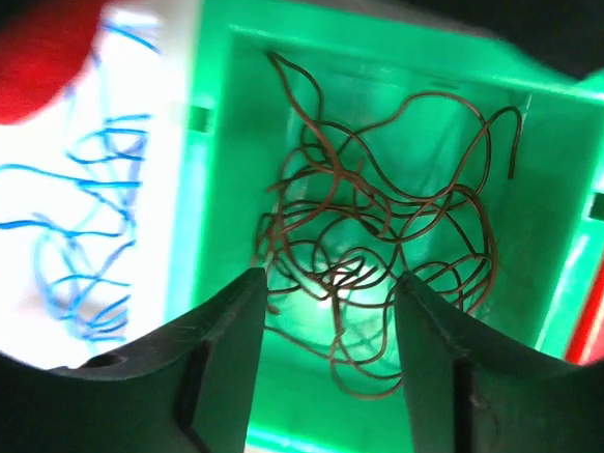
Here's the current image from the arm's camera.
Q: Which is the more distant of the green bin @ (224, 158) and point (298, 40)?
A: green bin @ (224, 158)
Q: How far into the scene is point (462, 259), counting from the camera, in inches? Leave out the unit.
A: 7.1
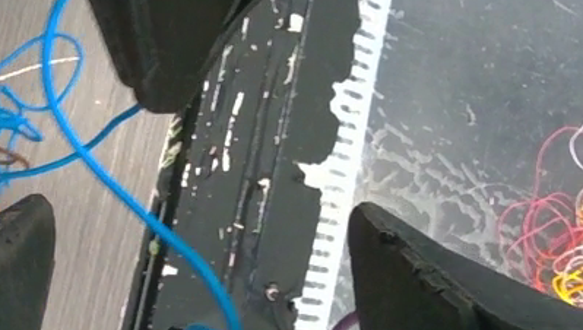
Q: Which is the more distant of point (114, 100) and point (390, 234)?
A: point (114, 100)
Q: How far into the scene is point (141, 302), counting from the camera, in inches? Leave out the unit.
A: 14.5
